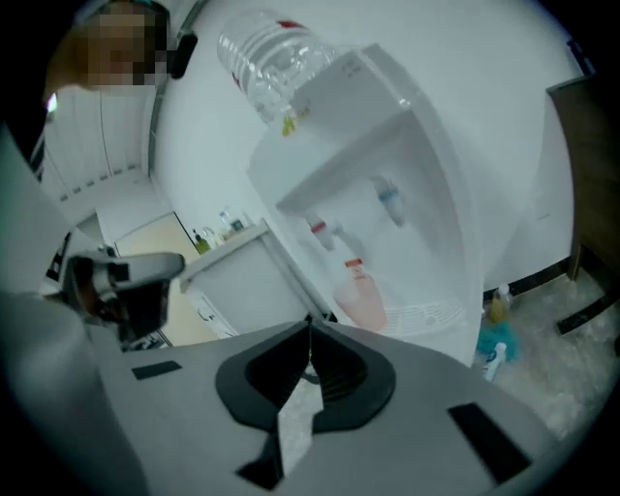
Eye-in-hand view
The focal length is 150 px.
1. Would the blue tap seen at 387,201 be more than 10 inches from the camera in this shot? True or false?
false
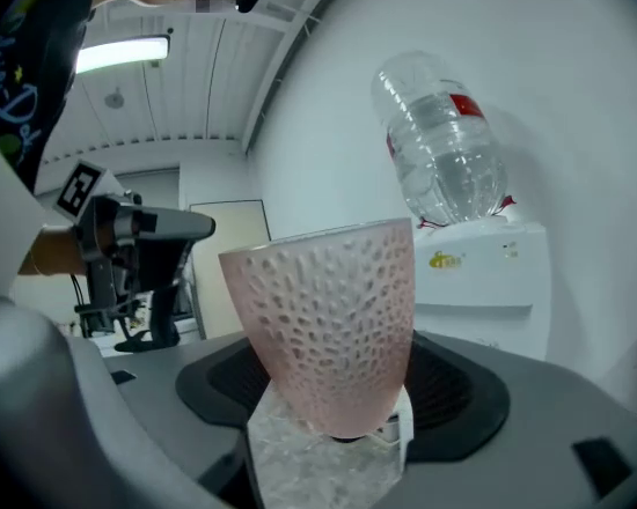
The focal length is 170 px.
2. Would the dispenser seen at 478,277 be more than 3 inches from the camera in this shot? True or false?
true
